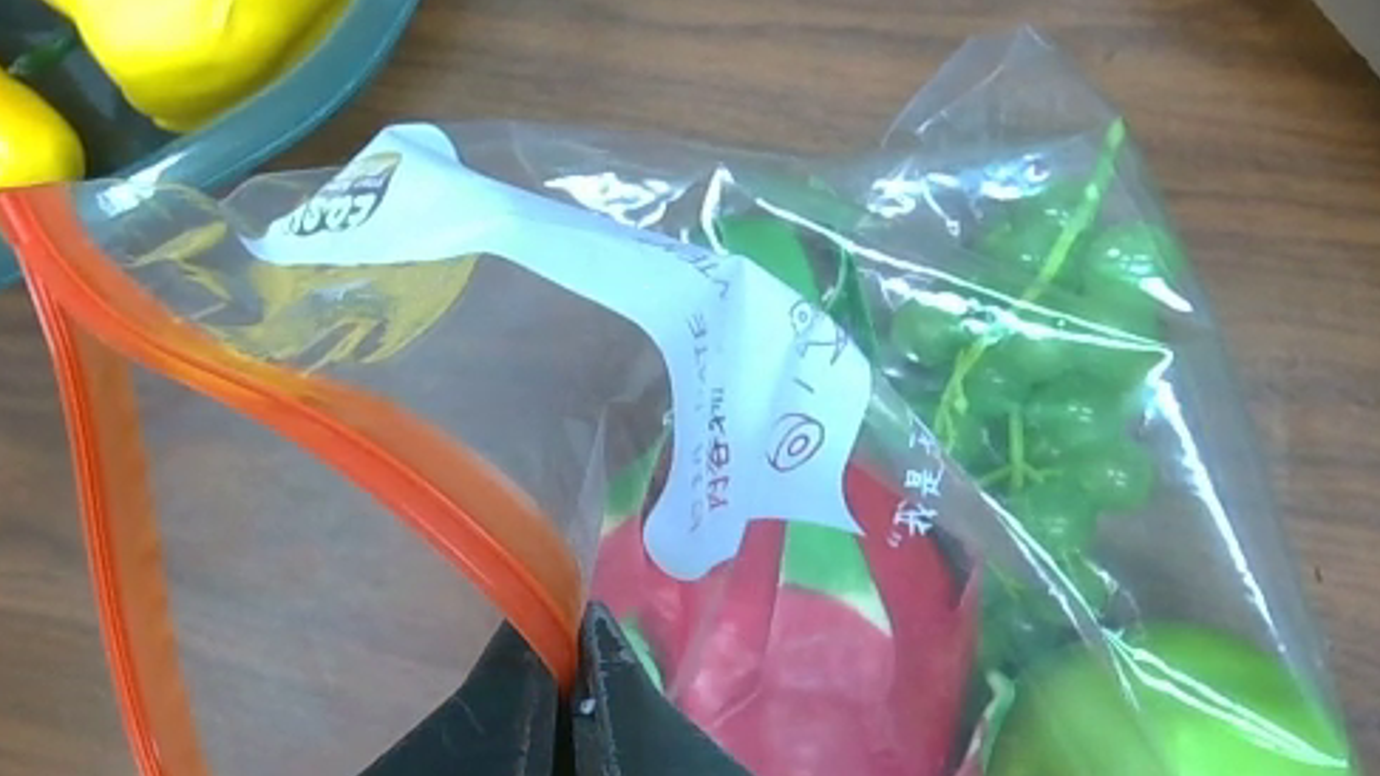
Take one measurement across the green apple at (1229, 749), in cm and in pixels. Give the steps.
True span ≈ 7.4 cm
Opposite edges: (1010, 712), (1359, 772)
Span in pixels = √((1359 − 1010)² + (772 − 712)²) = 354 px
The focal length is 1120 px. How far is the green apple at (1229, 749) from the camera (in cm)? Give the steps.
Distance = focal length × true span ÷ span in pixels = 1120 × 7.4 ÷ 354 = 23.4 cm
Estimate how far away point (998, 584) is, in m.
0.236
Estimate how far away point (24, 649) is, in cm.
34.0
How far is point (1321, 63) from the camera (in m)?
0.283
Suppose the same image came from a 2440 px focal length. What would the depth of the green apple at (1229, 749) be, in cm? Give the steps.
Distance = focal length × true span ÷ span in pixels = 2440 × 7.4 ÷ 354 = 51.0 cm
